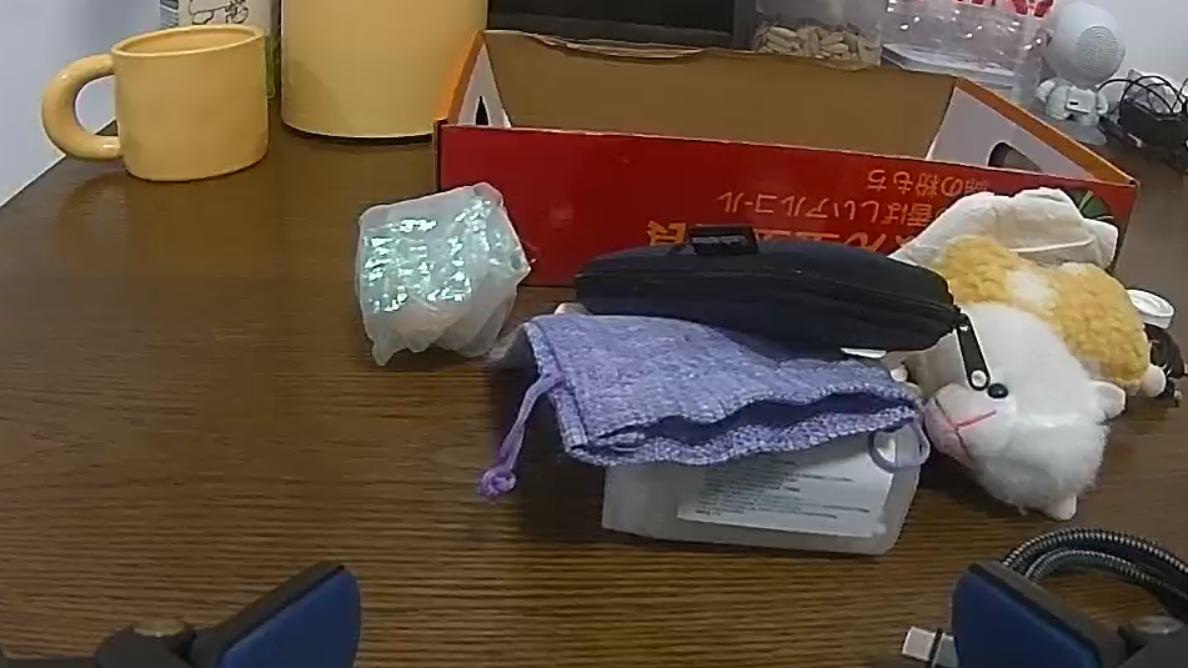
If the two vertical halves of the frame changed places, would the plush toy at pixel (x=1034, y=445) be found to the left of the centre line? Yes.
Which side of the plush toy do I nudge, right or left, so it ends up farther from the middle of the image? Left.
